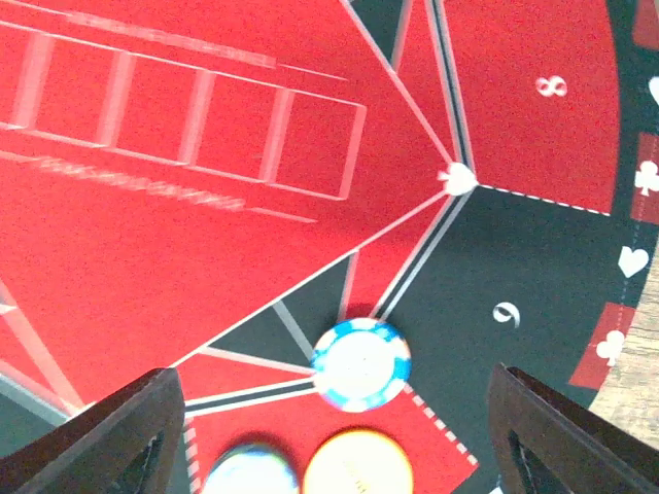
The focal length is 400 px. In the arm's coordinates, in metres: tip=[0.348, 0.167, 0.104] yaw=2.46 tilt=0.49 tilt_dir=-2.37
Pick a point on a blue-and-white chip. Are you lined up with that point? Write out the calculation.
Blue-and-white chip: at (360, 360)
Spot straight below the gripper: (322, 333)
Offset right in the picture ≈ 0.017 m
Offset up in the picture ≈ -0.012 m
Picture right, in the arm's axes = (cos(yaw), sin(yaw)) = (cos(2.46), sin(2.46)) = (-0.777, 0.630)
Picture up, in the arm's axes = (-sin(yaw), cos(yaw)) = (-0.630, -0.777)
Move = offset right · picture right + offset up · picture up = 0.017 · (-0.777, 0.630) + (-0.012) · (-0.630, -0.777) = (-0.006, 0.020) m
New position = tip + move = (0.348, 0.167) + (-0.006, 0.020) = (0.342, 0.187) m
Distance to move = √((-0.006)² + 0.020²) = 0.021 m
Lined up (within 0.02 m)? 0.021 ≥ 0.02, so no
